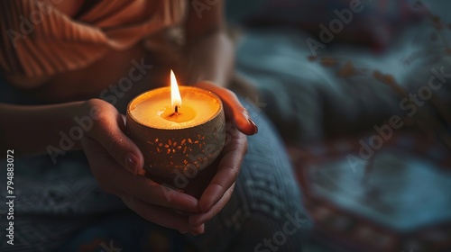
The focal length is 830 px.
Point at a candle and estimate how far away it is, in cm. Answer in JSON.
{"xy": [176, 130], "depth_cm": 74.6}
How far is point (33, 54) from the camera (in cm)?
90.3
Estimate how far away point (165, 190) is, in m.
0.771
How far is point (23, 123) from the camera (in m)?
0.862
